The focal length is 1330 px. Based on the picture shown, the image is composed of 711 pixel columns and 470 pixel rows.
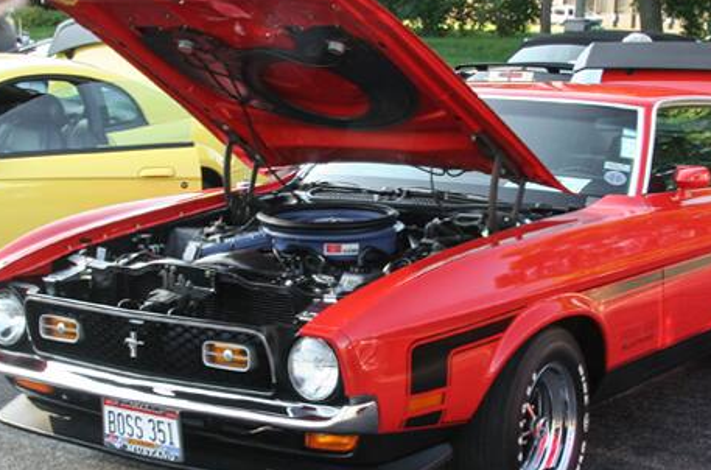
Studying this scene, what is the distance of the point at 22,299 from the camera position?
471 centimetres

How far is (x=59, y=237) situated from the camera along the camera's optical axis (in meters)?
5.09

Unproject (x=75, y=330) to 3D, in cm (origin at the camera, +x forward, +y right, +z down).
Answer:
(444, -94, 32)

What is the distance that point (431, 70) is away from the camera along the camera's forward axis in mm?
4337

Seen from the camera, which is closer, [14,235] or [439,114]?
[439,114]

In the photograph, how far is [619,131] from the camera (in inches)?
217

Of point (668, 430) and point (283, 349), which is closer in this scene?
point (283, 349)

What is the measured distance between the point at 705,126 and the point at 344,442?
9.02 feet

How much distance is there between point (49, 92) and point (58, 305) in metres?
3.51

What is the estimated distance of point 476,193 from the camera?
5484mm

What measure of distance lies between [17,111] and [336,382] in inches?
164

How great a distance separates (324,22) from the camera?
14.5 feet

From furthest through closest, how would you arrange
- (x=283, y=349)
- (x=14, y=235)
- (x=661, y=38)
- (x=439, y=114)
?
(x=661, y=38)
(x=14, y=235)
(x=439, y=114)
(x=283, y=349)

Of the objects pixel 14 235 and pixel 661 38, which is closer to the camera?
pixel 14 235

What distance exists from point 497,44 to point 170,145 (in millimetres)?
31406

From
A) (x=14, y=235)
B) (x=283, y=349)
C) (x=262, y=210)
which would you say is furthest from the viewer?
(x=14, y=235)

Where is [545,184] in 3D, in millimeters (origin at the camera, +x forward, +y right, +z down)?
(4946, 704, -187)

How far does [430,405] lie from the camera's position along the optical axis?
4030 mm

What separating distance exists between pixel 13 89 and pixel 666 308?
4.10 m

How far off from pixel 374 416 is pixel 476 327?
1.58 ft

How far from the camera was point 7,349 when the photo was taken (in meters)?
4.68

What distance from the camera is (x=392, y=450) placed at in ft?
13.2

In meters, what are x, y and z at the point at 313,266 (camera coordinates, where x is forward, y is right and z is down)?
(4.85, -0.15, 0.12)
